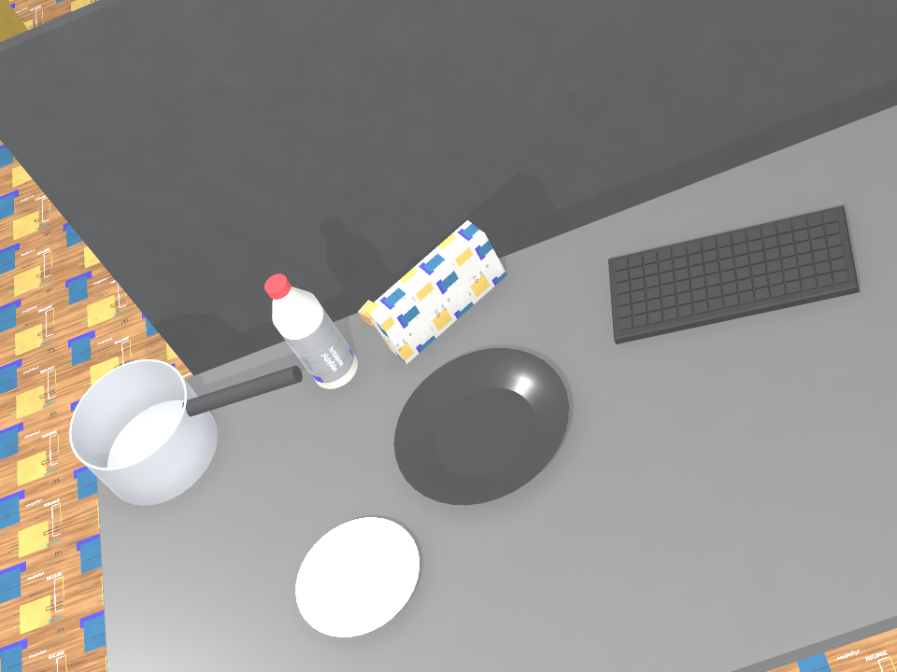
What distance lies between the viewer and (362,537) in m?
2.133

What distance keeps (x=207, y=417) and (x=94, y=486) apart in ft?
3.827

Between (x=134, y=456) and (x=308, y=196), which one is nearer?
(x=134, y=456)

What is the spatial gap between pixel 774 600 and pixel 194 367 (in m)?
1.315

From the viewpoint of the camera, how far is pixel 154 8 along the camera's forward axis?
237.5 cm

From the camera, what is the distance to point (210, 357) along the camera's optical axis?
292.6cm

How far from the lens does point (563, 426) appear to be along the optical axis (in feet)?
6.923

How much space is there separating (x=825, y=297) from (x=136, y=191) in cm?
106.5

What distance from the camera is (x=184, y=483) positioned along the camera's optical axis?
2.280 m

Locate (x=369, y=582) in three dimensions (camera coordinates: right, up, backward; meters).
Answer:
(-0.094, -0.295, -2.098)

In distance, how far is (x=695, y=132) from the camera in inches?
107.38

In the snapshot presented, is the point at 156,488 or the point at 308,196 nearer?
the point at 156,488

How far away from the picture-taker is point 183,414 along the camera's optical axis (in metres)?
2.238

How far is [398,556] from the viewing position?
2.100 m

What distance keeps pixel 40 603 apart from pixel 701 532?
168.7 cm

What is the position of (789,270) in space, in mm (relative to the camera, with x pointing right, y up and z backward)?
(413, 80, -2132)

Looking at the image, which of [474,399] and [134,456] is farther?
[134,456]
